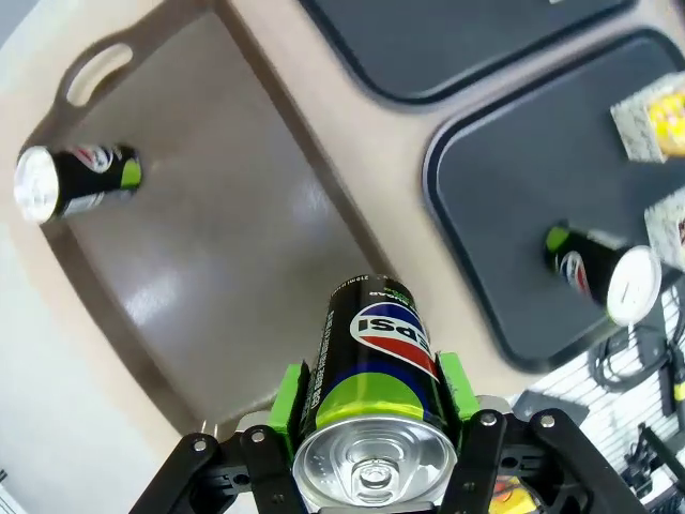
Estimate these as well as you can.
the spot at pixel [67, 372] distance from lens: 38.9 cm
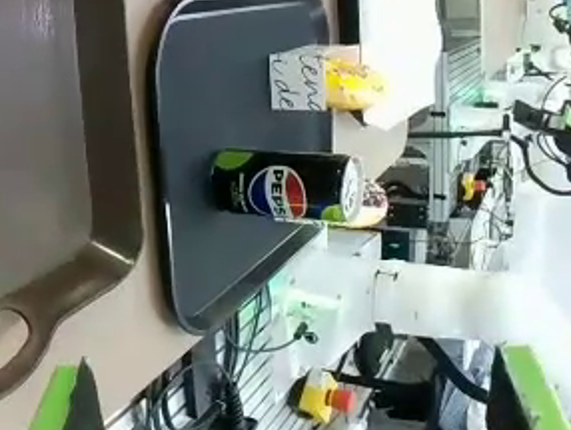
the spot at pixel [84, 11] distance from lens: 40.0 cm
